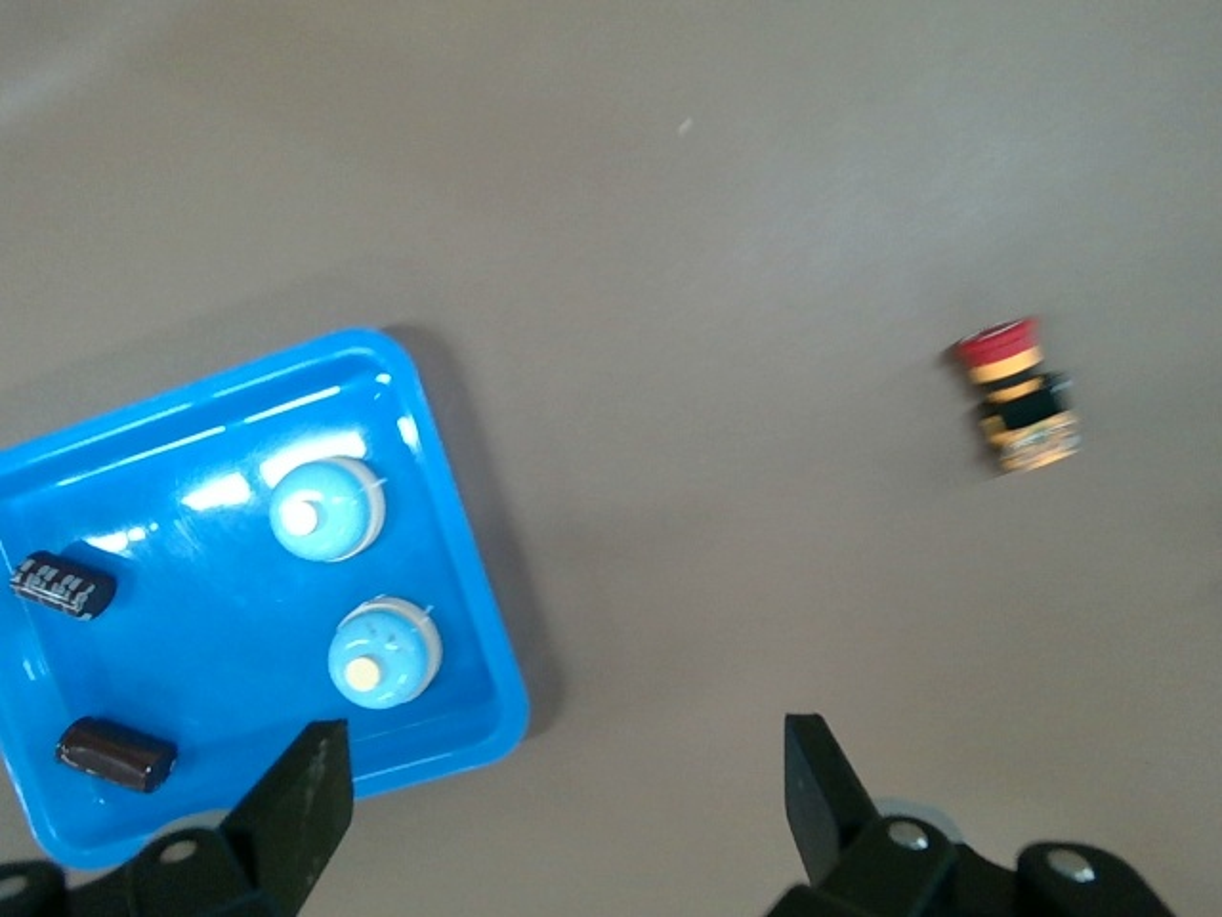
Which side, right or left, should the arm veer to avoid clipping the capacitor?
right
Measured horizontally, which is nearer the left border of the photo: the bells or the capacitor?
the capacitor
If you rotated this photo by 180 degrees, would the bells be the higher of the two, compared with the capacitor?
no
